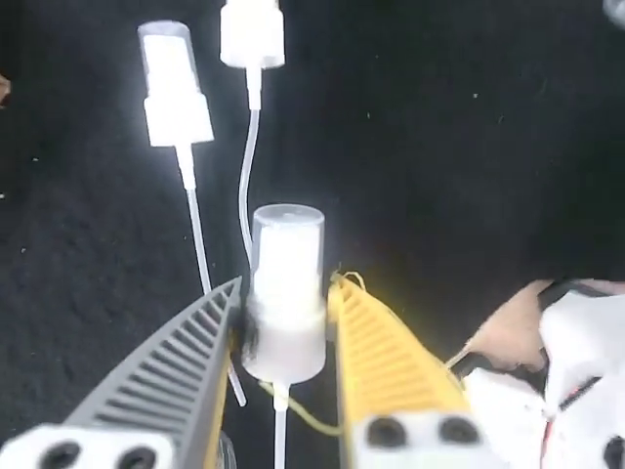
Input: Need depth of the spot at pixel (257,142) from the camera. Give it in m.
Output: 0.199
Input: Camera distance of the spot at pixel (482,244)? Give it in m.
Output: 0.211
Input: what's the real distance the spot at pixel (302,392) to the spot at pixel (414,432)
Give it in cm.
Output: 14.6
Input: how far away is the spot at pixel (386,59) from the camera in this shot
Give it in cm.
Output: 19.7
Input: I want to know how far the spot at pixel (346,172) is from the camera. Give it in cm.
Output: 20.3
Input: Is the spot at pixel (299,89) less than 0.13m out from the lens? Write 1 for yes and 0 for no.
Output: 0
